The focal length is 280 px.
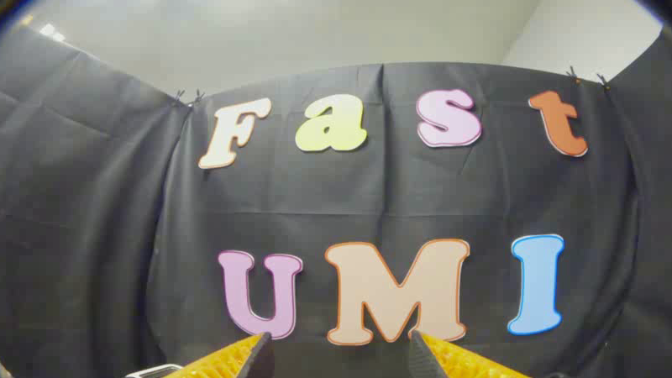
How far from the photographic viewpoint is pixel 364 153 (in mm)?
788

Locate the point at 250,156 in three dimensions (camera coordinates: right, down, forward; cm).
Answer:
(-28.8, -13.2, 90.3)

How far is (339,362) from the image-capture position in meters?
0.587

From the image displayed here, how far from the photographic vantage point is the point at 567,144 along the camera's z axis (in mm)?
631

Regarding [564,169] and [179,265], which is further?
[179,265]

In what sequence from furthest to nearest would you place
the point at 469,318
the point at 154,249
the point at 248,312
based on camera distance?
the point at 154,249, the point at 248,312, the point at 469,318

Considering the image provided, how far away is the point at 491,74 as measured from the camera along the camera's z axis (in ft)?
2.602

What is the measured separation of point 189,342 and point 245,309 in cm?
30.4

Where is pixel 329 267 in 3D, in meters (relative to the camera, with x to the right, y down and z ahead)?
(-0.018, 0.232, 0.686)

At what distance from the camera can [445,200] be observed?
67.4cm

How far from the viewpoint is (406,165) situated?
739 mm

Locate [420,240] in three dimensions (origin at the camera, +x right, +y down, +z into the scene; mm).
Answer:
(210, 144, 651)

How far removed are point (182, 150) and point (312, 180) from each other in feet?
2.081

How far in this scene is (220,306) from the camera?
2.390ft

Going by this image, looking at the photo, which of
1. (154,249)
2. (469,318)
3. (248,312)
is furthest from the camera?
(154,249)

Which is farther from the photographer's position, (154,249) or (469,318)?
(154,249)

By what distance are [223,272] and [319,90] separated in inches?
30.75

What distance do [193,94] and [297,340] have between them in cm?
140.8

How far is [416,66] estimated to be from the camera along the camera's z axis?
34.86 inches

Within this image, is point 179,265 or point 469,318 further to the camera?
point 179,265

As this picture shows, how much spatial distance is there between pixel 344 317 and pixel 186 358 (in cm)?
63.1

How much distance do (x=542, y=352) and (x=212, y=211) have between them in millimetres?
1122

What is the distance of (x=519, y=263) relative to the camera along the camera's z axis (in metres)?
0.562
